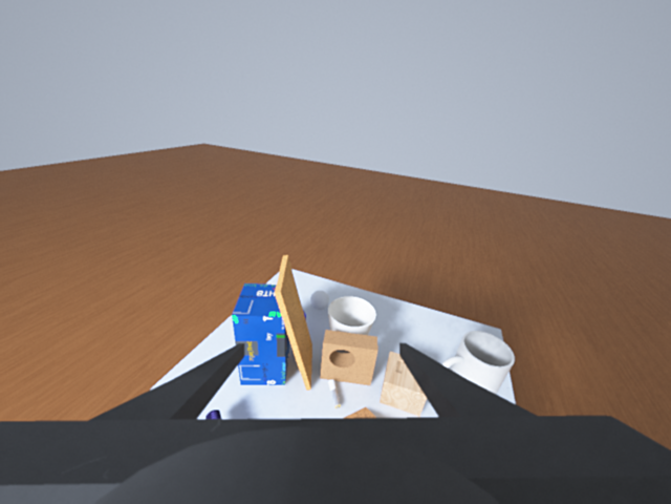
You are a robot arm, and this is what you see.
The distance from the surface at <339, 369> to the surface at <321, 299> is 17.6 centimeters.
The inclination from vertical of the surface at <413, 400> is 0°.
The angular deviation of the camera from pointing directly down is 62°.
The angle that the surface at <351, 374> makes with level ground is 90°.
